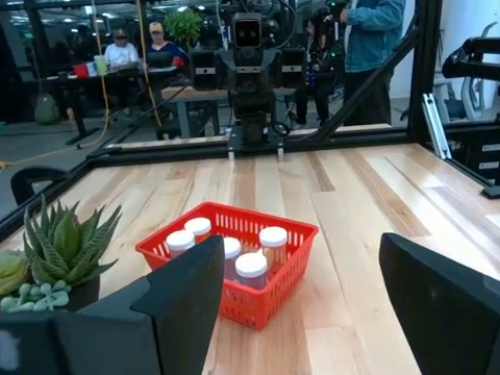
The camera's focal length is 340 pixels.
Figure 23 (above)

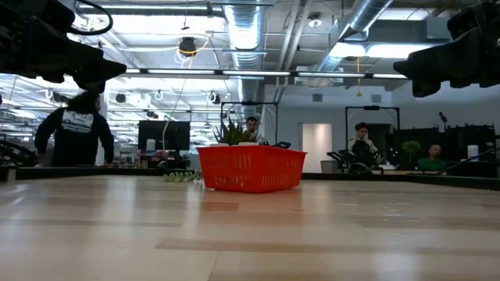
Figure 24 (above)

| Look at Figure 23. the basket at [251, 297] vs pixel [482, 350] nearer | pixel [482, 350] |
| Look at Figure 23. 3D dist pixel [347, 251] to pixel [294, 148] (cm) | 42 |
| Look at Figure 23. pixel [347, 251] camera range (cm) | 40 |
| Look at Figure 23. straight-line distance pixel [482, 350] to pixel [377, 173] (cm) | 59 |
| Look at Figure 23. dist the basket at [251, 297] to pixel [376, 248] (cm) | 19 |
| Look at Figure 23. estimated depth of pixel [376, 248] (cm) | 40 |
